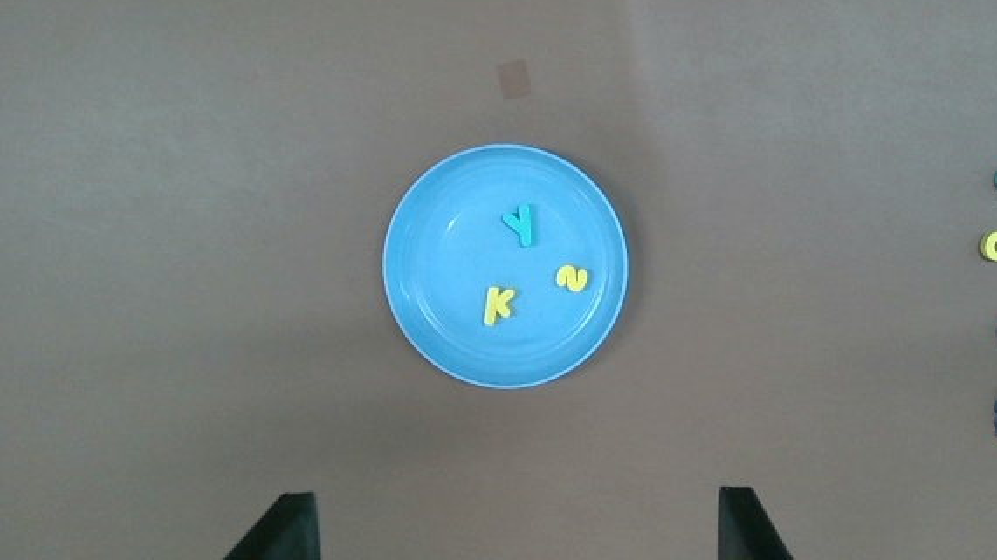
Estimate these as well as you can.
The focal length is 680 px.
Q1. Is the width of the blue plate near (498,217) above 10 centimetres?
A1. Yes

Q2. What's the camera depth reading for the blue plate near (498,217)? Roughly is fine.
A2. 56 centimetres

